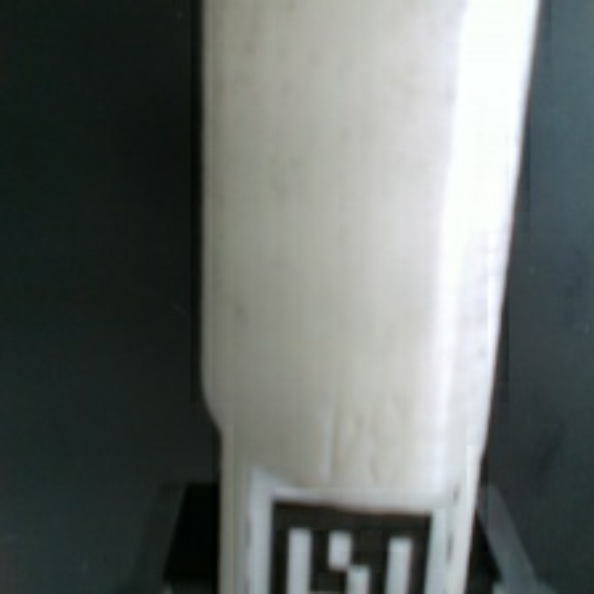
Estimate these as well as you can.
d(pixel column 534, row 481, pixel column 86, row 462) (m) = 0.13
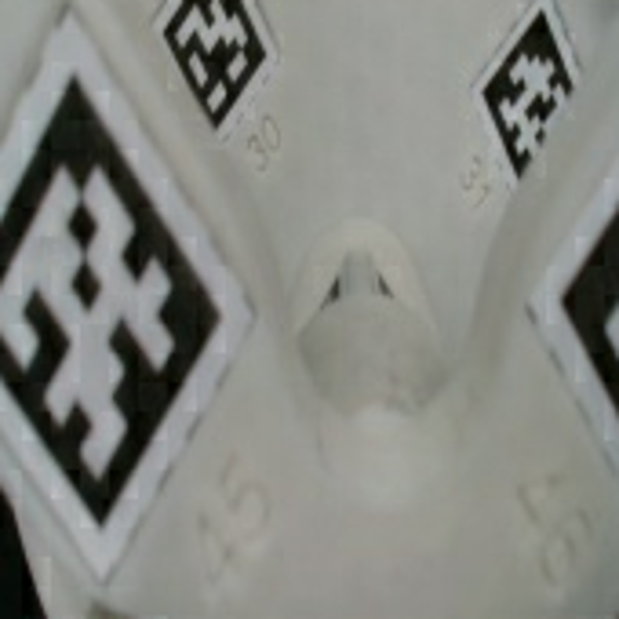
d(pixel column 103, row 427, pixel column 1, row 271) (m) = 0.01
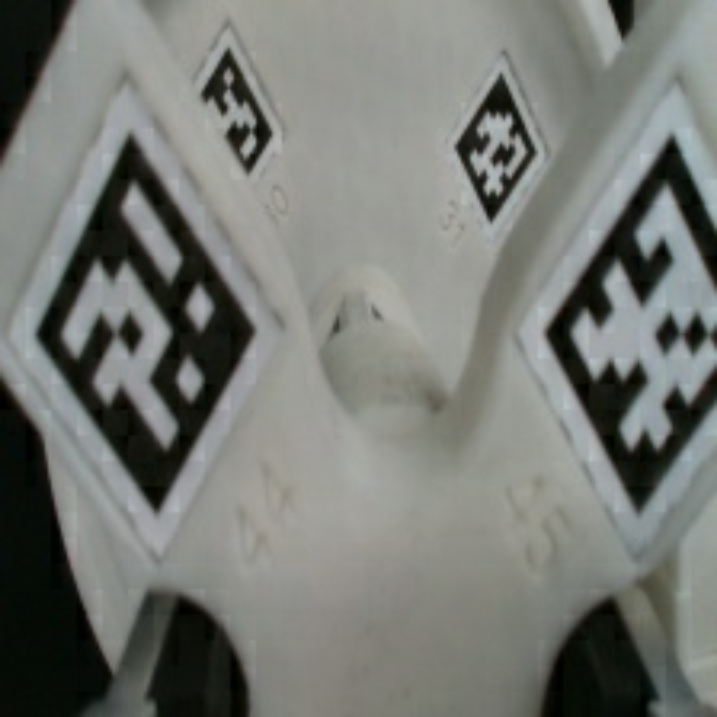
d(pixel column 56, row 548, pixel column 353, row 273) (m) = 0.12
